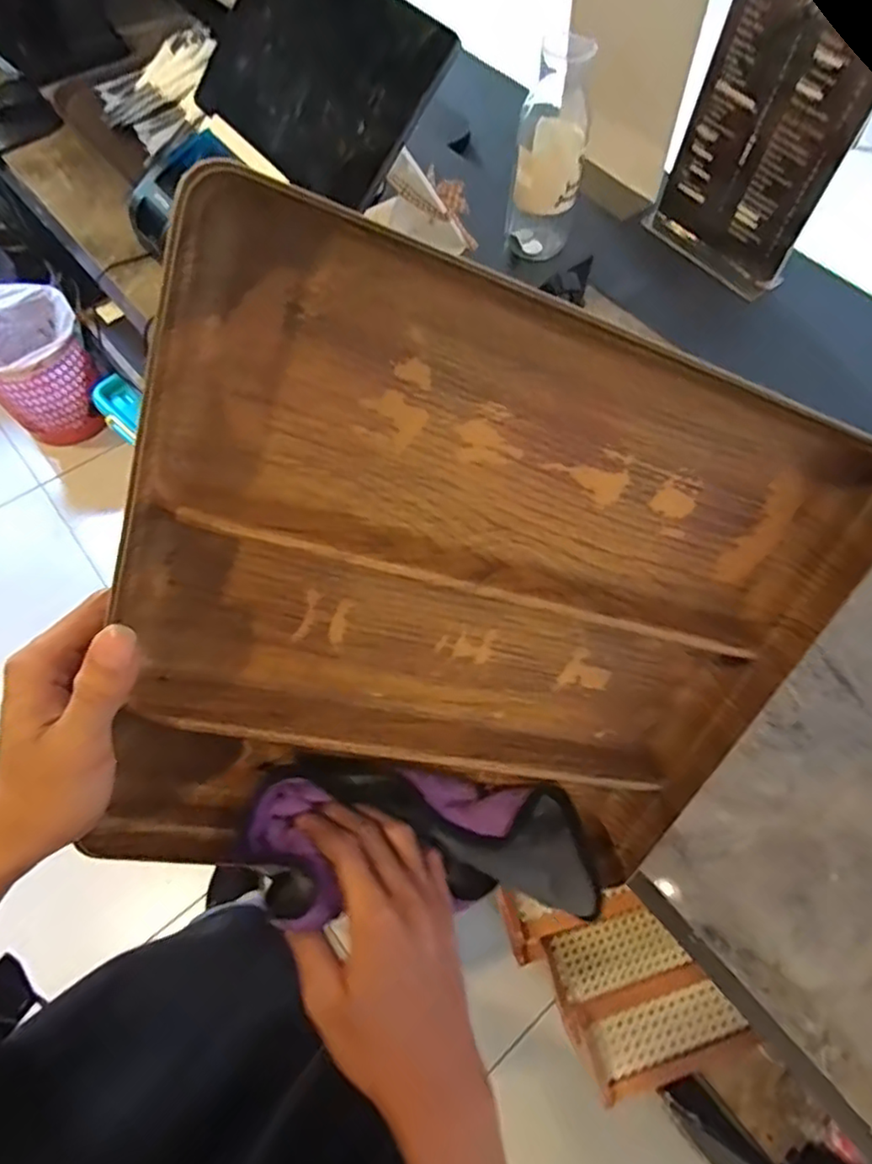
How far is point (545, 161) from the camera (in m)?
0.613
